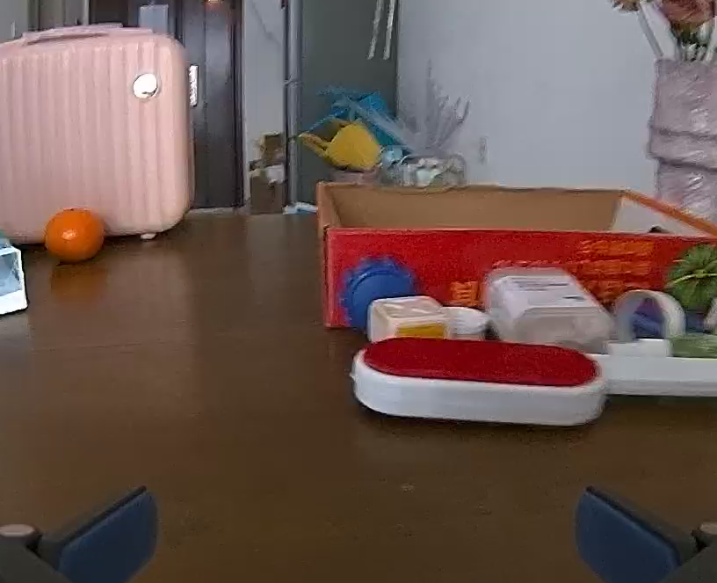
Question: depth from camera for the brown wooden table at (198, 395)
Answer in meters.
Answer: Close to 0.356 m.

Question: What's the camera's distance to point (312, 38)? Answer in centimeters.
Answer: 314.2 cm from the camera.

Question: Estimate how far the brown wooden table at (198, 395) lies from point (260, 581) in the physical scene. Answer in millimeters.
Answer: It's about 157 mm.

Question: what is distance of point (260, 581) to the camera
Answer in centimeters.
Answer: About 21.6 cm.

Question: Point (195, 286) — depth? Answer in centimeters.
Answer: About 55.2 cm.

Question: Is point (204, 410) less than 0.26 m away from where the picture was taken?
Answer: No.

